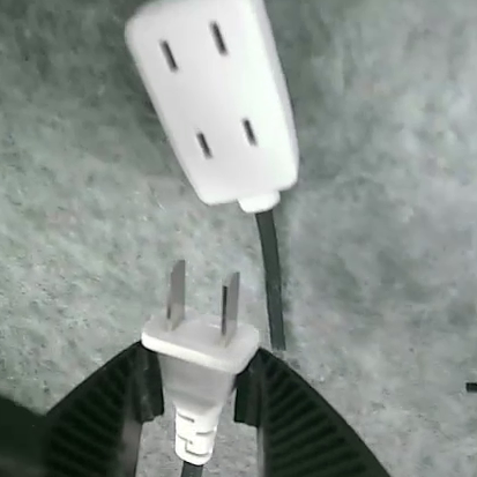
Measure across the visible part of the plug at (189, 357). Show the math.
True size ≈ 2.2 cm
Edge pixels: (141, 337), (235, 377)
Size in pixels = √((235 − 141)² + (377 − 337)²) = 102 px
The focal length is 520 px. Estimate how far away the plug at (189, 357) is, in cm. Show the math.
Distance = focal length × true size / size in pixels = 520 × 2.2 / 102 = 11.2 cm
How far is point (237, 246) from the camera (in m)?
0.166
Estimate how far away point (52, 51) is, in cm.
14.1
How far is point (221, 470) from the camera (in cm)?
23.5
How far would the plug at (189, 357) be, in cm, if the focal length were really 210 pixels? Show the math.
Distance = focal length × true size / size in pixels = 210 × 2.2 / 102 = 4.5 cm
